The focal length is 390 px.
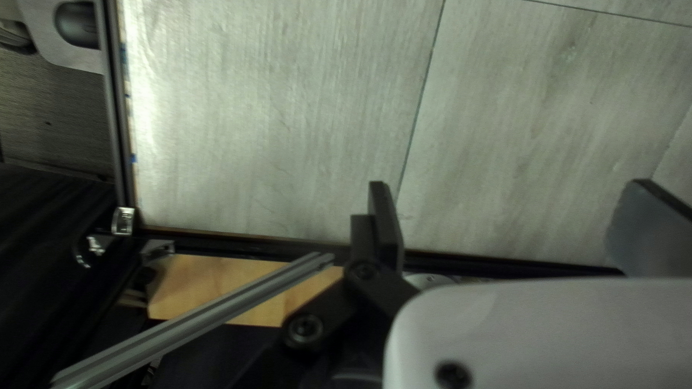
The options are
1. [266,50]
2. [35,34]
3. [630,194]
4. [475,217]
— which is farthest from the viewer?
[35,34]

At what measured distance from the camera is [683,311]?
7.5 cm

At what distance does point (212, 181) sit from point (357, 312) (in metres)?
0.387

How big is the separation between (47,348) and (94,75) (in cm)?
122.3

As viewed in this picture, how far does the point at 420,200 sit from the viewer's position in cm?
47.7

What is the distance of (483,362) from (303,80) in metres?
0.373

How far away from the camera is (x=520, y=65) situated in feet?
1.332

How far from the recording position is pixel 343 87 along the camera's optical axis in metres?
0.410

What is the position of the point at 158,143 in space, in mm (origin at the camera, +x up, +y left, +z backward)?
(55, 204, -432)

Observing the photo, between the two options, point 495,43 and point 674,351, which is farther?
point 495,43

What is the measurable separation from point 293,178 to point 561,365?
0.404 meters

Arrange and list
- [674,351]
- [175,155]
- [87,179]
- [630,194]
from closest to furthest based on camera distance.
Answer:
[674,351], [630,194], [175,155], [87,179]

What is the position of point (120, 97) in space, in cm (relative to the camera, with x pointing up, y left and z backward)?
(10.0, 23.2, -40.7)

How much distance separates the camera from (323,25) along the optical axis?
38.2cm

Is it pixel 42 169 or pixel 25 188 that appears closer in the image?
pixel 25 188

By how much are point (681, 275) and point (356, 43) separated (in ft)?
1.106

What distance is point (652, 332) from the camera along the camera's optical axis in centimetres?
7.2

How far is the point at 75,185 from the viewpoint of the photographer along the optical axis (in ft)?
4.193

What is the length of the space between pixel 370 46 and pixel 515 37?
14.8 centimetres

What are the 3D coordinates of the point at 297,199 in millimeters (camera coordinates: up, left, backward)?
(-8, 53, -469)

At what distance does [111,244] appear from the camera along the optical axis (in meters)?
0.447

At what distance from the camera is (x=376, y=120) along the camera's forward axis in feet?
1.406

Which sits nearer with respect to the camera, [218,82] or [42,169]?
[218,82]
